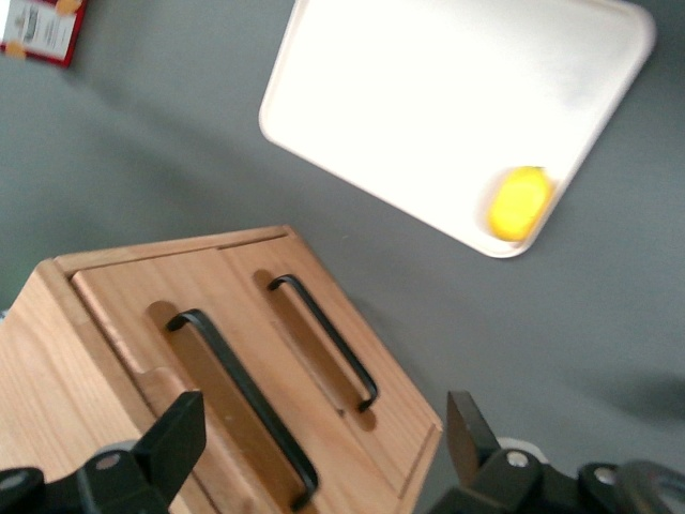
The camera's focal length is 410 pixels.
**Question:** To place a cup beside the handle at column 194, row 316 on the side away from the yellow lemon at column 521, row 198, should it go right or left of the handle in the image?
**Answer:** Left

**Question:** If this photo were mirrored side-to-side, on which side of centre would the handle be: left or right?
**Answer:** Right

